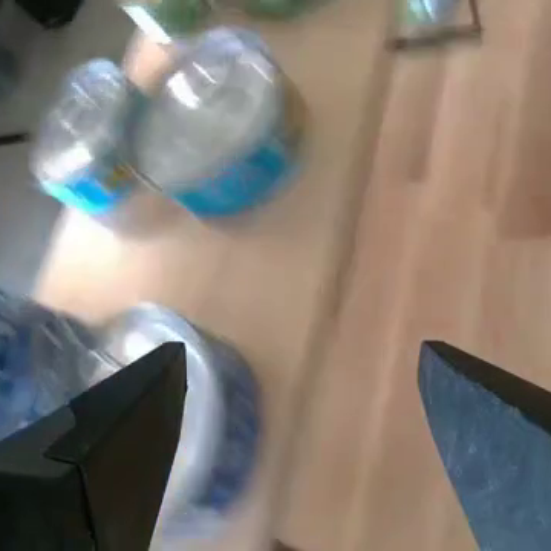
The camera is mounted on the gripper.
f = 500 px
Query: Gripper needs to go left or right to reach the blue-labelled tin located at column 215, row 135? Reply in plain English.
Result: Relative to the end effector, the blue-labelled tin located at column 215, row 135 falls on the left.
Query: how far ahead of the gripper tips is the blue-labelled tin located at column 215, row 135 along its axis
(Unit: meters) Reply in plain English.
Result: The forward offset of the blue-labelled tin located at column 215, row 135 from the gripper's fingertips along the approach axis is 0.130 m.
